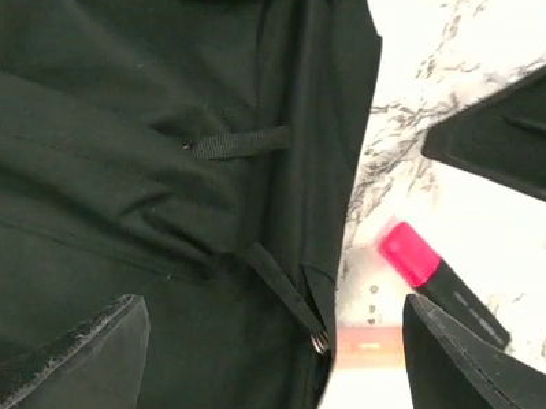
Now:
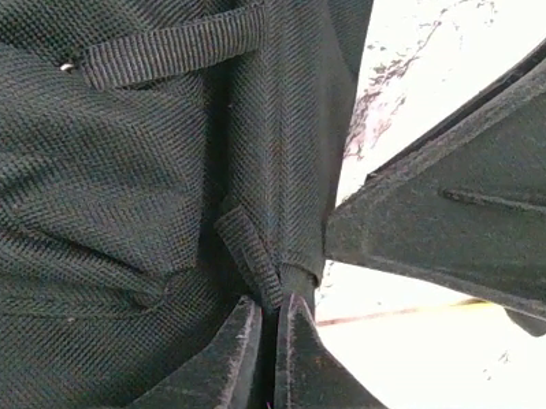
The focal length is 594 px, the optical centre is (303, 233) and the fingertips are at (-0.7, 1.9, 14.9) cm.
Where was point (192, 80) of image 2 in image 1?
[244, 158]
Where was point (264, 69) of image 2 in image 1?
[296, 158]
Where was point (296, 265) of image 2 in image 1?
[313, 268]
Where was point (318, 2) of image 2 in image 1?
[331, 127]
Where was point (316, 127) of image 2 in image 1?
[328, 191]
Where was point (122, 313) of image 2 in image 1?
[195, 280]
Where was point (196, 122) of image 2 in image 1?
[244, 179]
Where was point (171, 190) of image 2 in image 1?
[228, 212]
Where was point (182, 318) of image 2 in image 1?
[226, 290]
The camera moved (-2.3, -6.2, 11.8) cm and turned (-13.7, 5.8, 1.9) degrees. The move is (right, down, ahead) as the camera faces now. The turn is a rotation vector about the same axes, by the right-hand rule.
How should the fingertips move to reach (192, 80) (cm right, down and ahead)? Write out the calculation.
Match in image 1: (244, 158)
Lens distortion: small
Corrected for the turn = (244, 158) rotated by (13.7, -5.8, -1.9) degrees = (171, 7)
Disparity in y = 7 - 80 = -73 px
Pixels from centre = 7 - 233 = -226 px
Depth = (focal length * move down - pixels from centre * move ahead) / disparity = (594 * (-6.2) - (-226) * 11.8) / (-73) = (-3682.8 - (-2666.8)) / (-73) = -1016 / (-73) = 13.9 cm
Right of the camera = (x - centre x) * depth / focal length = (192 - 303) * 13.9 / 594 = -2.6 cm
Down from the camera = (y - centre y) * depth / focal length = (80 - 233) * 13.9 / 594 = -3.6 cm
Offset = (right, down, depth) - fingertips = (-2.6, -3.6, 13.9) - (-0.7, 1.9, 14.9) = (-1.9, -5.5, -1.0) cm
Would the fingertips close on that exact spot? no
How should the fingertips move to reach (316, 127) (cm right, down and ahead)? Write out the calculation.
Match in image 1: (328, 191)
Lens distortion: small
Corrected for the turn = (328, 191) rotated by (13.7, -5.8, -1.9) degrees = (263, 43)
Disparity in y = 43 - 127 = -84 px
Pixels from centre = 43 - 233 = -190 px
Depth = (focal length * move down - pixels from centre * move ahead) / disparity = (594 * (-6.2) - (-190) * 11.8) / (-84) = (-3682.8 - (-2242)) / (-84) = -1440.8 / (-84) = 17.2 cm
Right of the camera = (x - centre x) * depth / focal length = (316 - 303) * 17.2 / 594 = 0.4 cm
Down from the camera = (y - centre y) * depth / focal length = (127 - 233) * 17.2 / 594 = -3.1 cm
Offset = (right, down, depth) - fingertips = (0.4, -3.1, 17.2) - (-0.7, 1.9, 14.9) = (1.1, -5.0, 2.3) cm
Would the fingertips close on that exact spot? no
